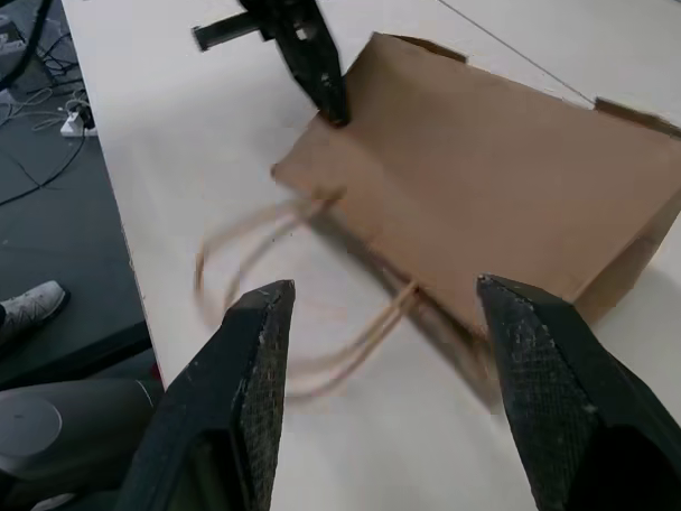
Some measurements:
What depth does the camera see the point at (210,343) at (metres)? 0.071 m or so.
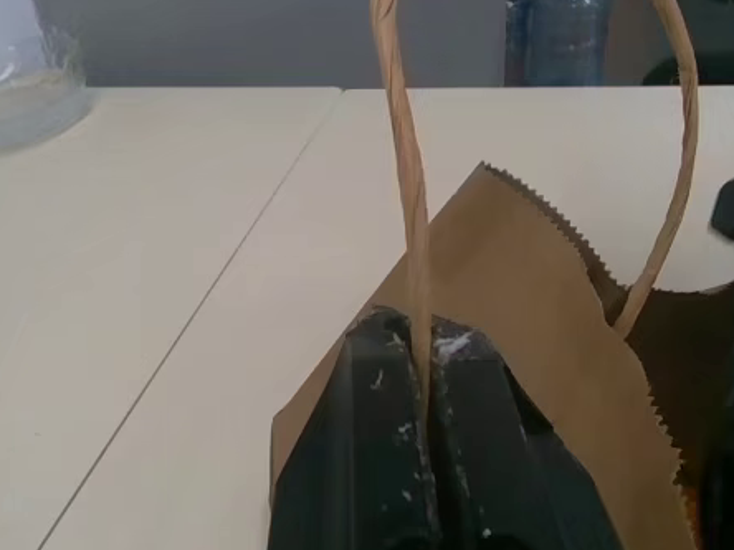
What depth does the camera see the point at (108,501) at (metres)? 0.283 m or so.
